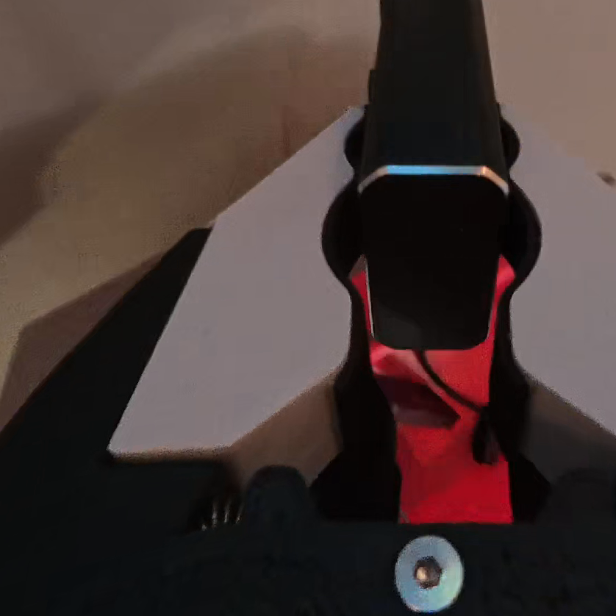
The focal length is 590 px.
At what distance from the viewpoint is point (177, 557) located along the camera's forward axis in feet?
0.203

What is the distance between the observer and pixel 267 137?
1.068 ft

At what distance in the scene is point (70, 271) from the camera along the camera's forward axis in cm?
32.7

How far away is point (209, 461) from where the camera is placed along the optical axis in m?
0.072

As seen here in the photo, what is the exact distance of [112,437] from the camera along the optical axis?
0.251 feet

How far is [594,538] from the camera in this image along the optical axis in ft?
0.180

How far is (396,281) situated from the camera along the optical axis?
0.107 metres
